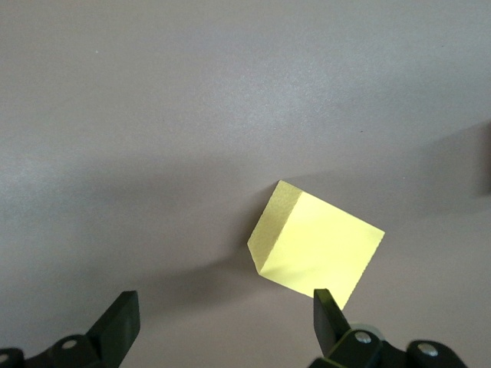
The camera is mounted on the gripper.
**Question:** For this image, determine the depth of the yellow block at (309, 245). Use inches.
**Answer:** 7 inches

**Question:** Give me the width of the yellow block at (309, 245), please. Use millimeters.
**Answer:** 81 millimeters

